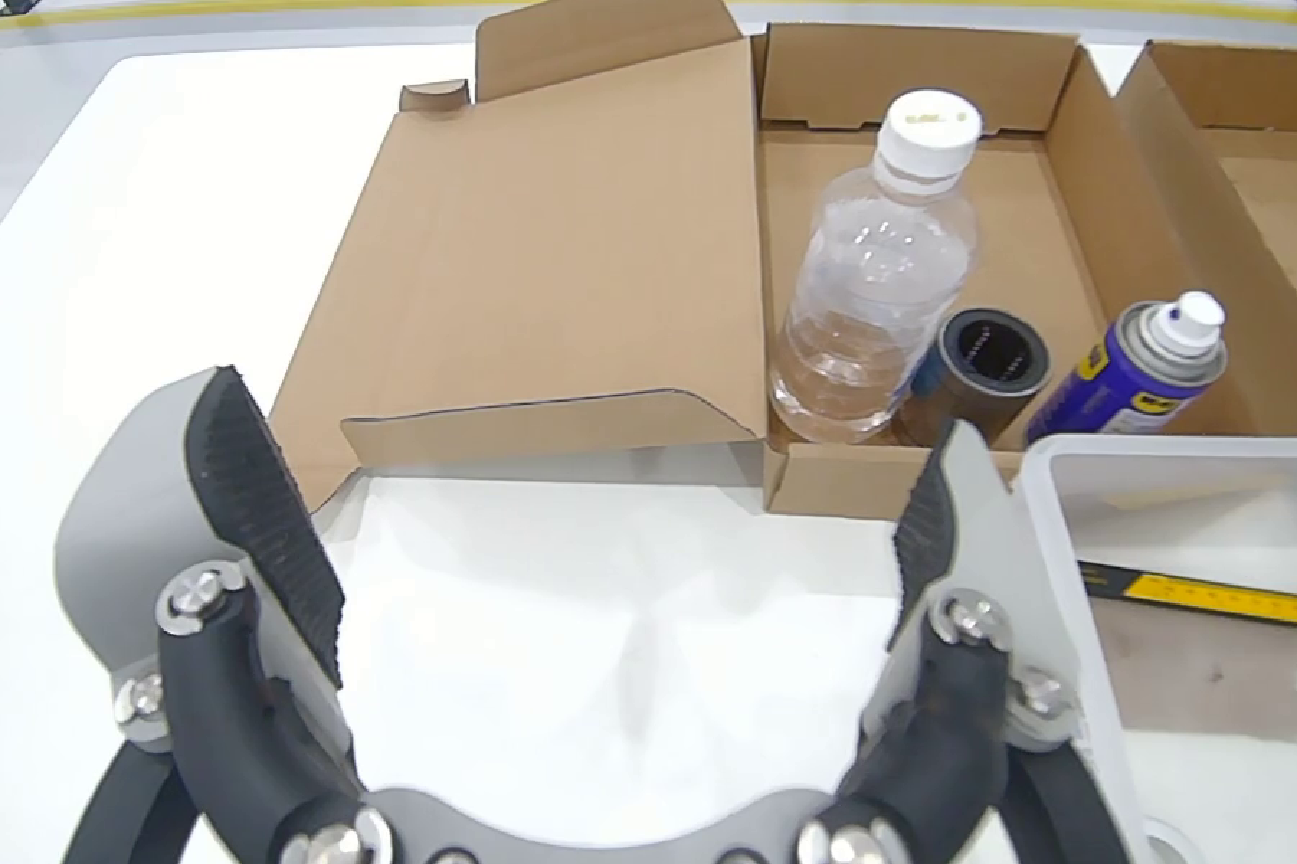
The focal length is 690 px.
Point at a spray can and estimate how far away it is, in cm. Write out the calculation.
Position in the image: (1158, 357)
Endpoints: (1097, 345), (1169, 418)
Size in the image = √((1169 − 1097)² + (418 − 345)²) = 103 px
Physical size ≈ 4.2 cm
Depth = focal length × physical size / size in the image = 690 × 4.2 / 103 = 28.1 cm
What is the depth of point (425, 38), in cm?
205.0
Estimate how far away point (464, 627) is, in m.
0.325
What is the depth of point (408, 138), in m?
0.506
